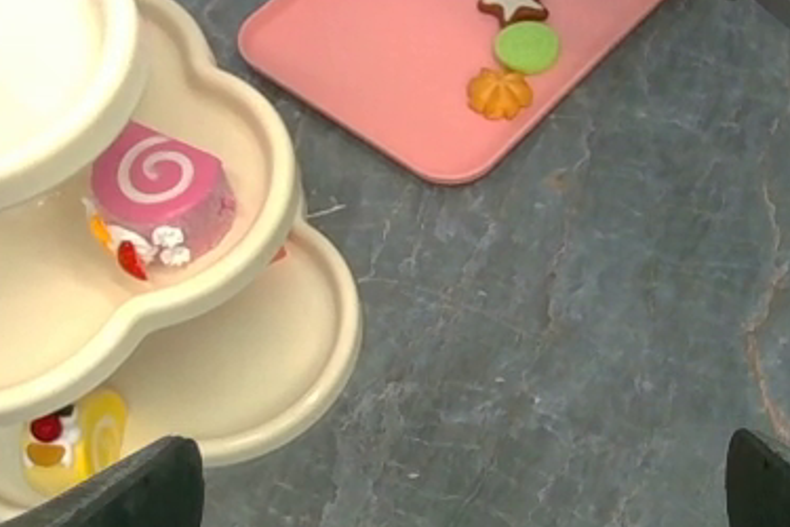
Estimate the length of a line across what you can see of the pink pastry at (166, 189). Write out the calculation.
Physical size ≈ 5.8 cm
Endpoints: (108, 248), (204, 153)
Size in the image = √((204 - 108)² + (248 - 153)²) = 135 px
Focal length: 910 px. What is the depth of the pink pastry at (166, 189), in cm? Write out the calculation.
Distance = focal length · physical size / size in the image = 910 · 5.8 / 135 = 39.1 cm
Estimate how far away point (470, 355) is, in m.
0.523
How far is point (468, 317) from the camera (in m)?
0.535
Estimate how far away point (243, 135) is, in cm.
43.9
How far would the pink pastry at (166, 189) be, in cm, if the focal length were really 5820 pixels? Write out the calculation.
Distance = focal length · physical size / size in the image = 5820 · 5.8 / 135 = 250.0 cm
